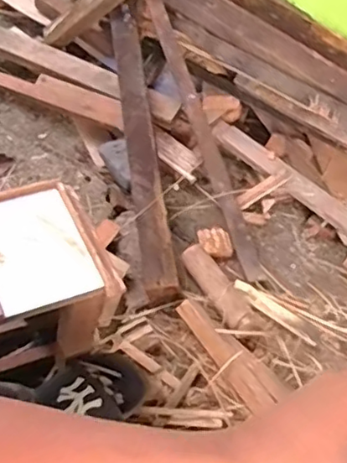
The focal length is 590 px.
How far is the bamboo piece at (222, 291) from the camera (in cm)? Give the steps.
Edges: (187, 248), (252, 330)
Physical span ≈ 19.1 cm
Span in pixels = √((252 - 187)² + (330 - 248)²) = 105 px
Depth = focal length × physical span / span in pixels = 590 × 19.1 / 105 = 107.3 cm
